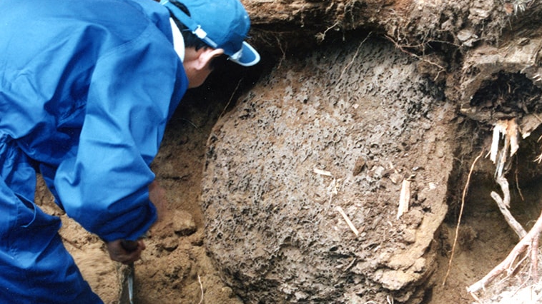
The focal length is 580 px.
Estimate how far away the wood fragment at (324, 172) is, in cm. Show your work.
Edges: (313, 170), (332, 174)
Actual size ≈ 8.5 cm
Size in pixels = √((332 − 313)² + (174 − 170)²) = 19 px
Distance from the camera = focal length × actual size / size in pixels = 580 × 8.5 / 19 = 259.5 cm
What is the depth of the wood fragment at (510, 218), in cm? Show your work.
Edges: (490, 192), (524, 237)
Actual size ≈ 19.6 cm
Size in pixels = √((524 − 490)² + (237 − 192)²) = 56 px
Distance from the camera = focal length × actual size / size in pixels = 580 × 19.6 / 56 = 203.0 cm
